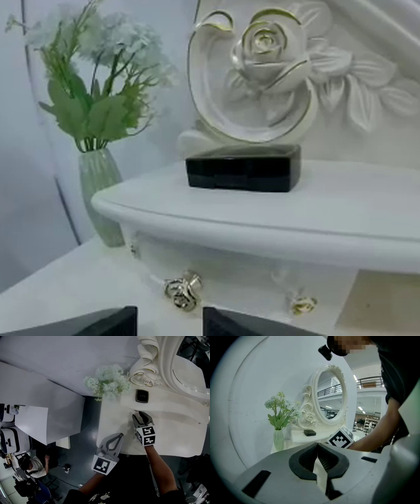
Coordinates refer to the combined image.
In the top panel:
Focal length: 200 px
### What distance is there between the spot at pixel (x=51, y=191) and the spot at pixel (x=46, y=141), in cm?
Around 18.3 cm, point to point.

### Let me know the depth of the spot at pixel (x=16, y=325). In cm, please.
It's roughly 9.6 cm from the lens.

### Is the spot at pixel (x=46, y=141) more distant from the camera than 90 cm?
No.

### Which one is more distant from the lens: the spot at pixel (x=165, y=328) or the spot at pixel (x=27, y=107)?
It would be the spot at pixel (x=27, y=107).

### What is the distance between the camera and the spot at pixel (x=86, y=132), in cm?
Its depth is about 18.9 cm.

